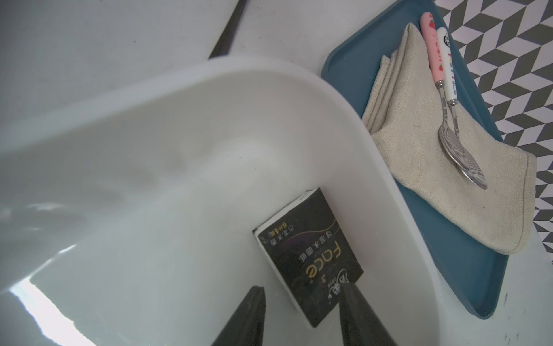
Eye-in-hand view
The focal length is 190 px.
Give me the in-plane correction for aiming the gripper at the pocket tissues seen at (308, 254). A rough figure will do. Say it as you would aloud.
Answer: Right one centimetre, then up zero centimetres
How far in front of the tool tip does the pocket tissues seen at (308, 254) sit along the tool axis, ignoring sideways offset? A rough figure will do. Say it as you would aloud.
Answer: Two centimetres
